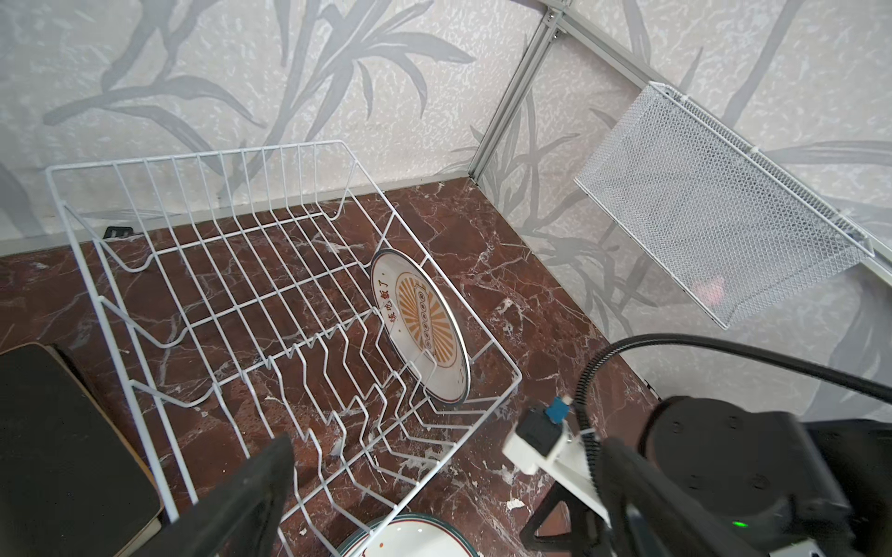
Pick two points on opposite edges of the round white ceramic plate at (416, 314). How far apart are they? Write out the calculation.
True span ≈ 19.6 cm
Edges: (380, 250), (462, 402)
Span in the image = √((462 - 380)² + (402 - 250)²) = 173 px
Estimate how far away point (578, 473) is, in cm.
24.5
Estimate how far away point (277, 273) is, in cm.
47.0
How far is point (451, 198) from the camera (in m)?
0.755
